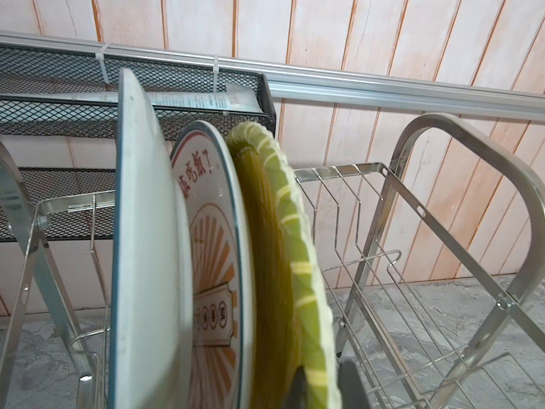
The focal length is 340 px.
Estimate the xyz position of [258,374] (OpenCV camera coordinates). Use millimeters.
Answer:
(-3, 49, 111)

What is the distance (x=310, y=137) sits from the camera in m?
0.48

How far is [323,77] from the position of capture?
400mm

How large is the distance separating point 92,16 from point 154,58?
0.263 ft

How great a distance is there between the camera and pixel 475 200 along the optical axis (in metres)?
0.59

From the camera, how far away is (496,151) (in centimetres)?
21.8

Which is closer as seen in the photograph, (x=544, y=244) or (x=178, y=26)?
(x=544, y=244)

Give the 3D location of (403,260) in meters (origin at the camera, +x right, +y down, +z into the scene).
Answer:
(0.264, 0.104, 0.650)

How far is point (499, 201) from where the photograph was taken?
59.7 centimetres

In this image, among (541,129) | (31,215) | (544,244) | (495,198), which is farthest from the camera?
(495,198)

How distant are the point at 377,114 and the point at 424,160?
12.7 centimetres

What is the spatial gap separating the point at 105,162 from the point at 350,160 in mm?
332

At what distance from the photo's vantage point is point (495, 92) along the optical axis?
0.45 metres

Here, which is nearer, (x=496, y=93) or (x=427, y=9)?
(x=427, y=9)

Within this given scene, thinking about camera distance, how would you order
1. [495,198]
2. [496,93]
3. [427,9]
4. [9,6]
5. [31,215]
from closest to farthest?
1. [31,215]
2. [9,6]
3. [427,9]
4. [496,93]
5. [495,198]

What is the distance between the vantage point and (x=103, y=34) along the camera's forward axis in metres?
0.39

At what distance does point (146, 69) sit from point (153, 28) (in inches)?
2.19

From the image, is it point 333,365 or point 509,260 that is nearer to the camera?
point 333,365

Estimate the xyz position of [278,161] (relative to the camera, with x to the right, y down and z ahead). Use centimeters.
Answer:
(0.3, -1.2, 9.9)

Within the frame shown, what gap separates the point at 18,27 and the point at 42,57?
0.06 meters

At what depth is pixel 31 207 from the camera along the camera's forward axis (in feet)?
0.87

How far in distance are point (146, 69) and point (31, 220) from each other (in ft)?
0.58

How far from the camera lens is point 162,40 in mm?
398
